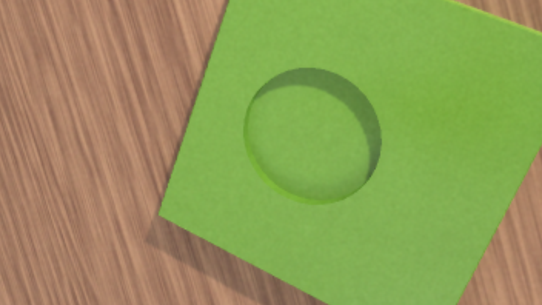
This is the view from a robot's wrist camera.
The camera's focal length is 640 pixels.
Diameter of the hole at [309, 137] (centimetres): 5.1
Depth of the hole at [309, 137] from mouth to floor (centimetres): 0.5
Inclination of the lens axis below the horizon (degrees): 67
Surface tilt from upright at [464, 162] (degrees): 90
